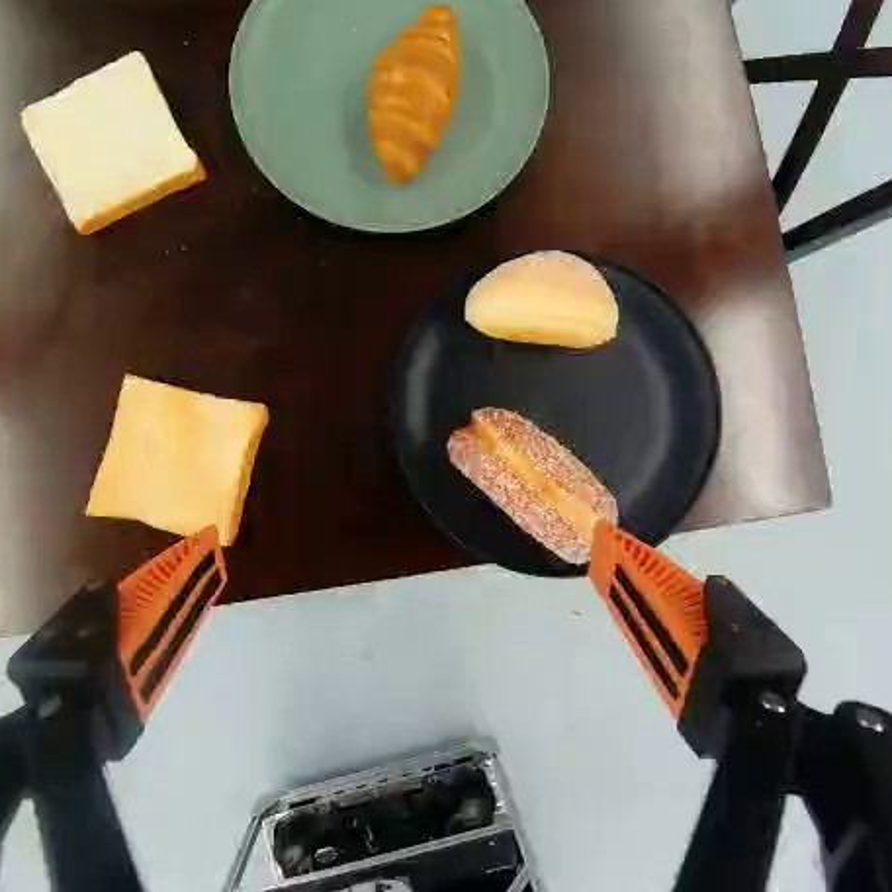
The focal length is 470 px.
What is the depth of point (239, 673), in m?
1.075
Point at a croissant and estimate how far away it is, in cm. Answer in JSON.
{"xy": [415, 94], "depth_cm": 34.4}
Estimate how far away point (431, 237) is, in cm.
38.5
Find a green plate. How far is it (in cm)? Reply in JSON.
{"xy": [274, 137], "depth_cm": 37.8}
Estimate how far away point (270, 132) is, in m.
0.377
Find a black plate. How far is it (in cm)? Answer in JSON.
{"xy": [427, 423], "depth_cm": 37.4}
